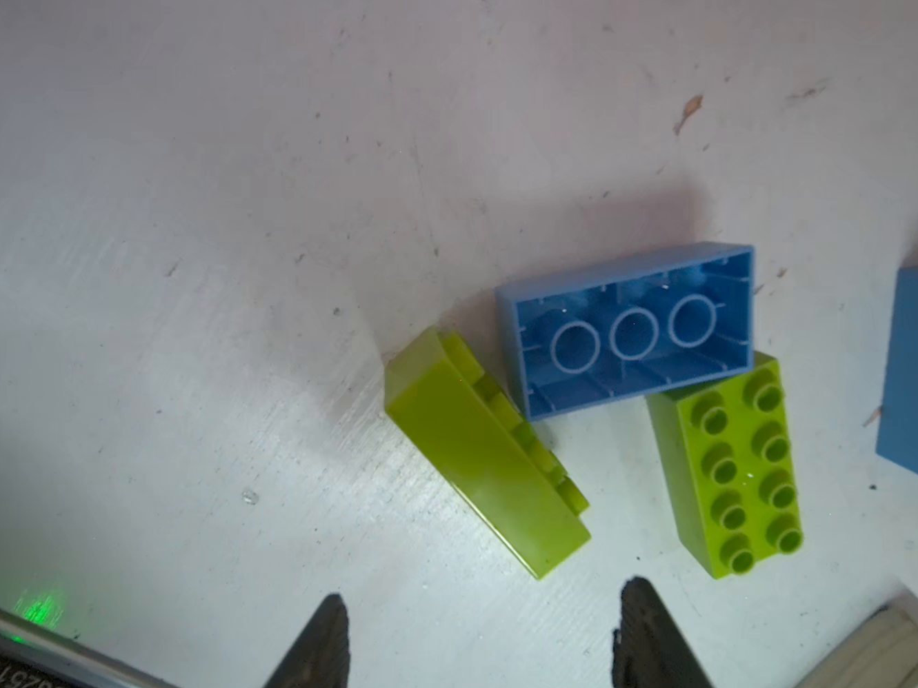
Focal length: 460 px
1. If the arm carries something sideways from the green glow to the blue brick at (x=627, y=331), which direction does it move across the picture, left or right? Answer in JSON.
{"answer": "right"}
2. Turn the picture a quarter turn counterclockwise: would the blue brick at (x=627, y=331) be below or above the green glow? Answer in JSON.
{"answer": "above"}
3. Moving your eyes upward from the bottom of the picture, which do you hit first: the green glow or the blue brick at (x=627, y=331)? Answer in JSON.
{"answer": "the green glow"}
